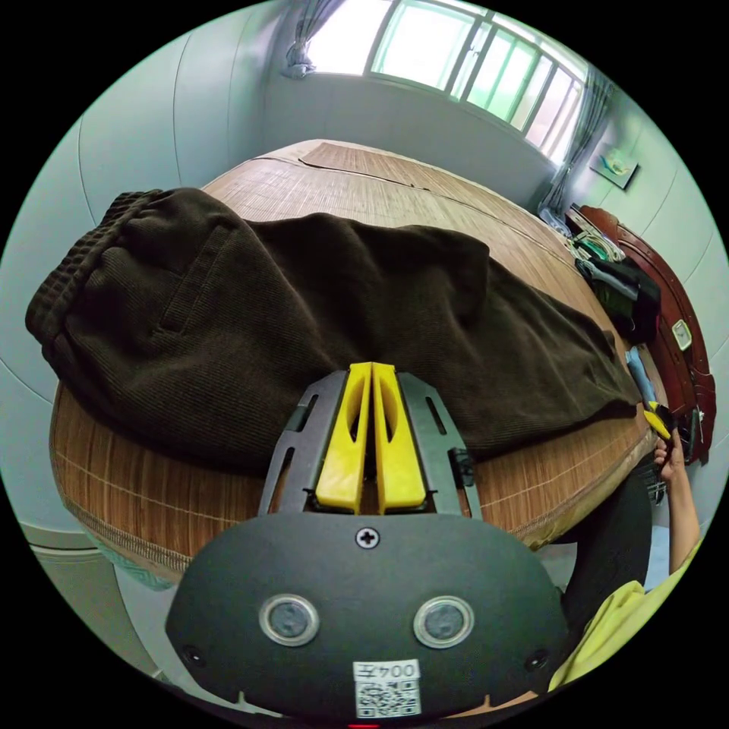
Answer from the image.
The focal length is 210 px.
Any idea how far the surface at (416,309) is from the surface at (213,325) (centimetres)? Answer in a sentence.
The segment joining the surface at (416,309) and the surface at (213,325) has a length of 19.9 centimetres.
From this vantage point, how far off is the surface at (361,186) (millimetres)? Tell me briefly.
The depth of the surface at (361,186) is 445 millimetres.
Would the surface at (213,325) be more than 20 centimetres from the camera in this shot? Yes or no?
no
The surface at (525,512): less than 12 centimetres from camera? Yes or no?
no
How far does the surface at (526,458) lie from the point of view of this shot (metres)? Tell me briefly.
The depth of the surface at (526,458) is 0.197 metres.
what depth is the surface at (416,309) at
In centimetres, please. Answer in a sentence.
From the viewpoint of this photo, the surface at (416,309) is 22.7 centimetres away.
